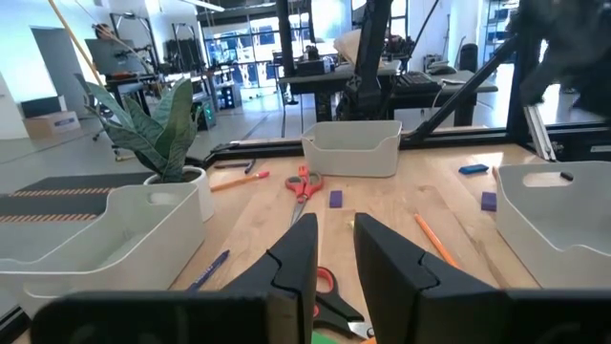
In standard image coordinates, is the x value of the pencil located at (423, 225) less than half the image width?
no

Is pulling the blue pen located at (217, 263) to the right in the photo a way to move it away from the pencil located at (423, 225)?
no

